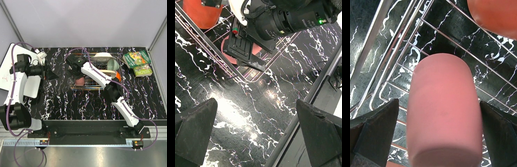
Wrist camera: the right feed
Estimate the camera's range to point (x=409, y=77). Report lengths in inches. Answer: 8.2 inches
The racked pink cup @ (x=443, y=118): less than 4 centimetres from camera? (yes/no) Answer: no
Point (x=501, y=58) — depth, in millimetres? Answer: 197 millimetres
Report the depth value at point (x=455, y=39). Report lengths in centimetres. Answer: 18.4 centimetres
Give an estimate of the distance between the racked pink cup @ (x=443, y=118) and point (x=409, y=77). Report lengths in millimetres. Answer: 127 millimetres
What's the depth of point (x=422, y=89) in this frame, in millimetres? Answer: 118 millimetres
